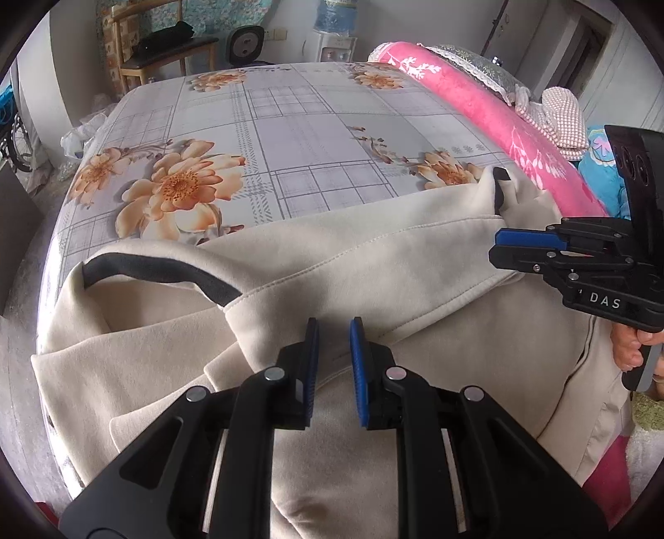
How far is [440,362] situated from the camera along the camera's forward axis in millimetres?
133

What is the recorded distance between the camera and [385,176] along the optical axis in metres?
0.225

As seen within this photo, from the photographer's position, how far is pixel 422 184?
231 mm

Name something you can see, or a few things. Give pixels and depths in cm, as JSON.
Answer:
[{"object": "rolled pink blanket", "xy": [498, 116], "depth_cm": 34.5}, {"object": "large beige coat", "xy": [332, 265], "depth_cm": 13.3}, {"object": "flowered bed sheet", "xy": [291, 137], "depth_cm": 23.4}]

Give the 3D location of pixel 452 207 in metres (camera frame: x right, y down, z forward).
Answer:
(0.090, -0.043, 0.176)

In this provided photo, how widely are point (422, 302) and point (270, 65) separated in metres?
0.491

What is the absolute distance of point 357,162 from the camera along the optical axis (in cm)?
22.9

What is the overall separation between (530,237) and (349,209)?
0.138 metres

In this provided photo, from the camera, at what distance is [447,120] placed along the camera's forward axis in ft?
1.039

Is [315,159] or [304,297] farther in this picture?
[315,159]

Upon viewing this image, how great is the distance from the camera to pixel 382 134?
0.872 ft

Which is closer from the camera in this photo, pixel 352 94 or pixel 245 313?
pixel 245 313

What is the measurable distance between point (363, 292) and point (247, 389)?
79mm

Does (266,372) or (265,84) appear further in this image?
(265,84)

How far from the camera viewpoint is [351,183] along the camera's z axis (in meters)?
0.212

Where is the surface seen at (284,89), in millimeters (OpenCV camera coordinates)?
(-70, -250, 298)

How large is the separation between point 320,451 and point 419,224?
0.466 ft

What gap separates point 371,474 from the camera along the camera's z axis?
3.66 inches
